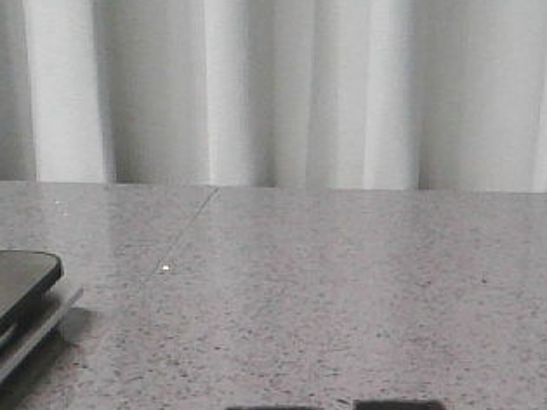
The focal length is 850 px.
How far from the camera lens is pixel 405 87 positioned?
69.3 centimetres

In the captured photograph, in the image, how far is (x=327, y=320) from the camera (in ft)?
1.475

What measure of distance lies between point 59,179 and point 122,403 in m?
0.414

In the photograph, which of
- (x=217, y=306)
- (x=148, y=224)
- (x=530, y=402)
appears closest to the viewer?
(x=530, y=402)

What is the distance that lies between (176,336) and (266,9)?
1.156 feet

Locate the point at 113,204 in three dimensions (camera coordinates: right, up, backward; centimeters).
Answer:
(-12.4, 0.0, -67.5)

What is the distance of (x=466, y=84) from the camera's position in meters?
0.703

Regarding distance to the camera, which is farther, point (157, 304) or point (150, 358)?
point (157, 304)

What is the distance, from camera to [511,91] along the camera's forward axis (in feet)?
2.290

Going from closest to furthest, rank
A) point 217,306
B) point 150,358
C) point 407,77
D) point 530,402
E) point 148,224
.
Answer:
point 530,402, point 150,358, point 217,306, point 148,224, point 407,77

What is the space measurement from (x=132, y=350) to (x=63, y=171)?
35.9 cm

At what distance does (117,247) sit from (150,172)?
7.65 inches

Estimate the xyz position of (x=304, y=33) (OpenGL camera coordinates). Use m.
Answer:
(0.026, 0.140, -0.707)

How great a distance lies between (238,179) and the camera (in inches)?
28.77

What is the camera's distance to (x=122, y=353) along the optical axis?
1.363 ft

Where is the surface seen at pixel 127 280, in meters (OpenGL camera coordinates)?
(-0.087, -0.045, -0.513)

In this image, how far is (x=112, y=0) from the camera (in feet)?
2.345

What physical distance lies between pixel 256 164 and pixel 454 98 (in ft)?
0.574

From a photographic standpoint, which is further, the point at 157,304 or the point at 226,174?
the point at 226,174

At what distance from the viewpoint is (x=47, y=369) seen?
399 mm

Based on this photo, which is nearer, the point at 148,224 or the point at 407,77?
the point at 148,224

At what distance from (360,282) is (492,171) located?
0.261 metres

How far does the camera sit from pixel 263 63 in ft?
2.339
